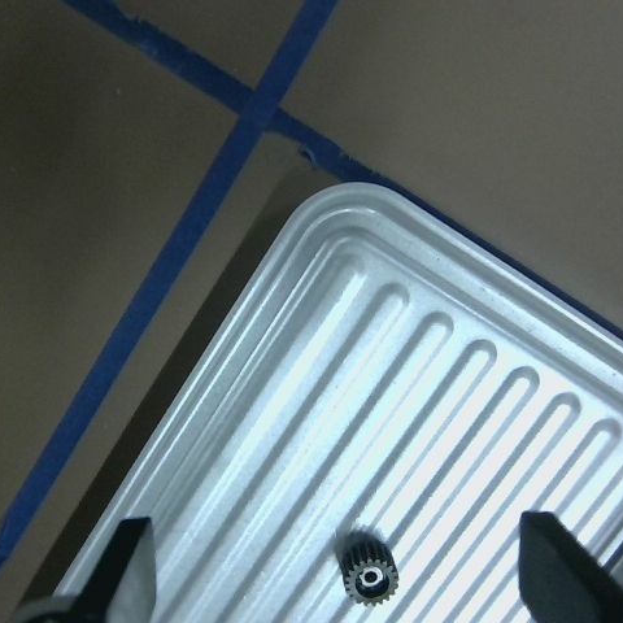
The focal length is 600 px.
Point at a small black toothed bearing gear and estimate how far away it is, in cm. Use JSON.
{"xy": [367, 565], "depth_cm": 23.1}
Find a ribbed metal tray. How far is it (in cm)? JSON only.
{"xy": [391, 386], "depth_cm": 22.9}
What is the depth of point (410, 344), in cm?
22.6
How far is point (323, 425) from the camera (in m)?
0.231
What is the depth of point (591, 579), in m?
0.113
